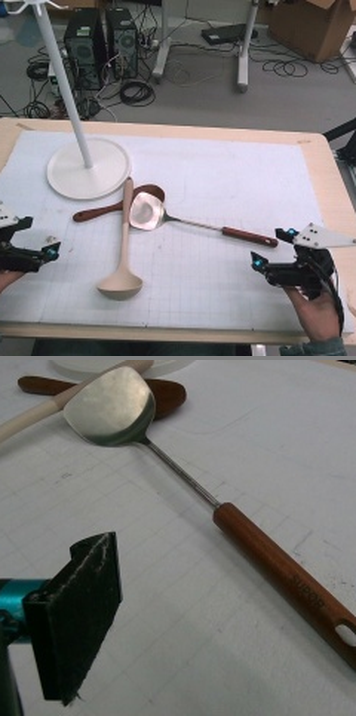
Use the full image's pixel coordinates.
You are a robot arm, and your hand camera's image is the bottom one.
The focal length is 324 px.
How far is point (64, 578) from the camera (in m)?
0.072
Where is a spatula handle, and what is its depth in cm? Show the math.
Pixel: (300, 583)
Endpoints: (289, 602), (313, 578)
Span in the image = √((313 - 289)² + (602 - 578)²) = 34 px
Physical span ≈ 1.8 cm
Depth = focal length · physical span / span in the image = 324 · 1.8 / 34 = 17.2 cm
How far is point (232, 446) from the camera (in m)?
0.287
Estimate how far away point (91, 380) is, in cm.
32.2
